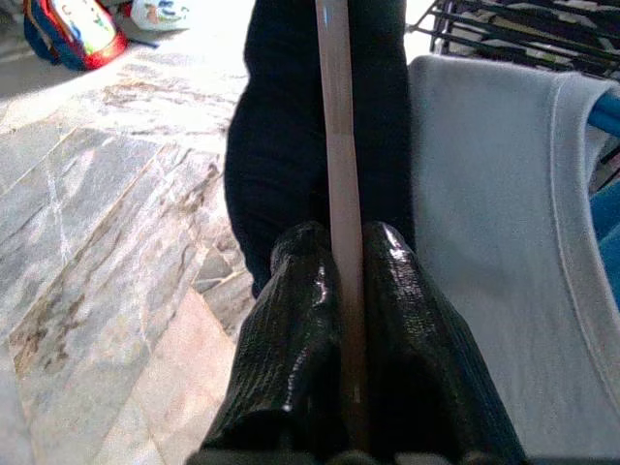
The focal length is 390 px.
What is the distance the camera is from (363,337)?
0.069 meters

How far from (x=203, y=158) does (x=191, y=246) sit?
0.341 m

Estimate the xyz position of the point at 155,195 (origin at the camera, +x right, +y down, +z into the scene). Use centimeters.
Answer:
(-44.1, -9.4, 114.8)

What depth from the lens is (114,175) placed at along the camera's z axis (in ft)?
3.908

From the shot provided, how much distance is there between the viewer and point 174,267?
39.45 inches

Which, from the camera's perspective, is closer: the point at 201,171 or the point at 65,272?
the point at 65,272

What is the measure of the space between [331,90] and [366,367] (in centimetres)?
6.6

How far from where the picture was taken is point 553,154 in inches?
5.98

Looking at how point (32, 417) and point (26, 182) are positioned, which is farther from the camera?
point (26, 182)

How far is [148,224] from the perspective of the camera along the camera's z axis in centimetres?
108.3

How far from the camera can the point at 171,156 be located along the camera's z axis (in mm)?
1253

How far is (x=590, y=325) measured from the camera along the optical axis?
142mm

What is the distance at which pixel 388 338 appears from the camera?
0.061 metres

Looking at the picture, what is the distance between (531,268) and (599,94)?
0.066m

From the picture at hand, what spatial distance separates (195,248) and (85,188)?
407 millimetres

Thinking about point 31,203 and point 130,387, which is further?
point 31,203

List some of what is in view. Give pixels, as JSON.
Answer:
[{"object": "hanger", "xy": [338, 174]}]

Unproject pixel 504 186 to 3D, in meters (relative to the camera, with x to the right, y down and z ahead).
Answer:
(0.081, -0.017, 0.164)
